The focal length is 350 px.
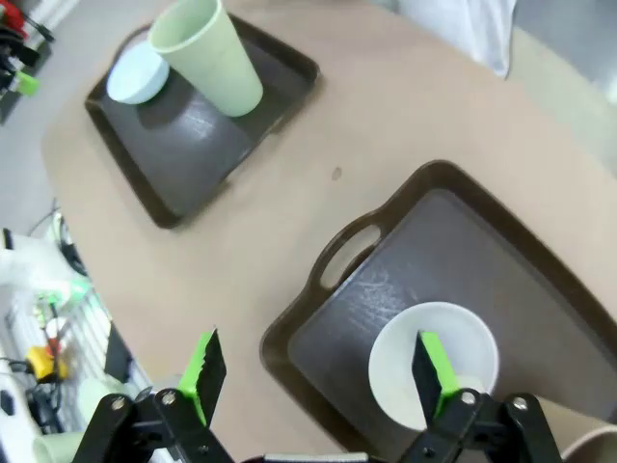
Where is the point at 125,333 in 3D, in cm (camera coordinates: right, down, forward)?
(-25.8, 12.9, 42.3)

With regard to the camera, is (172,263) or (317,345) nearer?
(317,345)

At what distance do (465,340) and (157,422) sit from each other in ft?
0.911

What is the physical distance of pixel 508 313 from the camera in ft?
1.026

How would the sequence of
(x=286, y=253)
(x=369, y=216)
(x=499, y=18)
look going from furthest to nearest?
(x=499, y=18), (x=286, y=253), (x=369, y=216)

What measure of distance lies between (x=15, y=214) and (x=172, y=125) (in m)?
2.374

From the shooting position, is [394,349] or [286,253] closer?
[394,349]

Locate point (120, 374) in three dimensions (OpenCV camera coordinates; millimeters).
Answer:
(-369, 260, 567)

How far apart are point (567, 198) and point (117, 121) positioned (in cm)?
66.0

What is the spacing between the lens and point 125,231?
454 millimetres

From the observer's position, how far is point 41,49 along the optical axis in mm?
2318

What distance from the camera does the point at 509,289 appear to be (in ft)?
1.041

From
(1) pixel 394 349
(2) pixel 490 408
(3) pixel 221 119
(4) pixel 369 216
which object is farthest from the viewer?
(3) pixel 221 119

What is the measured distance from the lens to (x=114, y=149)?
1.534 feet

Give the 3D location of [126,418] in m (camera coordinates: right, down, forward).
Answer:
(-0.053, 0.051, 0.080)

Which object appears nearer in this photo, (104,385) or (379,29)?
(379,29)

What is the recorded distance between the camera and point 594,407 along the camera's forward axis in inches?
10.29

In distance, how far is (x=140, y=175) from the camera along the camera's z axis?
45.6 centimetres

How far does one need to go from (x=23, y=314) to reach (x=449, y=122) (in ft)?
3.398

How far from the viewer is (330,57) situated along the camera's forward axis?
424 mm

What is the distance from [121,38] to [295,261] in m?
0.628

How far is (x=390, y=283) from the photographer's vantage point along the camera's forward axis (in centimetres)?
35.1

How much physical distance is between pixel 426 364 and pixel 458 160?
30.0 centimetres
